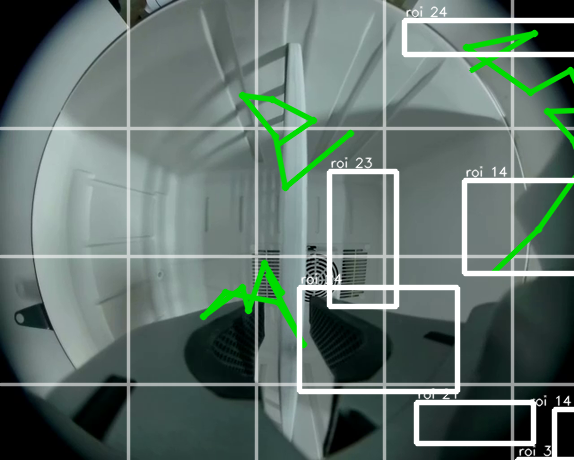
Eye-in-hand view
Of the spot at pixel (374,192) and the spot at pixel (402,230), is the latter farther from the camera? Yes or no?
No
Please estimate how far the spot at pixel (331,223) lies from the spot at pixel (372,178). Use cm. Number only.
11.3
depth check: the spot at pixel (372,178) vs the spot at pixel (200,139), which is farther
spot at pixel (372,178)
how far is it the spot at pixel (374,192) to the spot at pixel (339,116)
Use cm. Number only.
16.3
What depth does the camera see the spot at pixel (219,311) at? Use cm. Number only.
6.8
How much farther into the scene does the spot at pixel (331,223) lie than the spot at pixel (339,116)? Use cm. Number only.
11.5
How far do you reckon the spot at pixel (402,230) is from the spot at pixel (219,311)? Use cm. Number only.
24.7
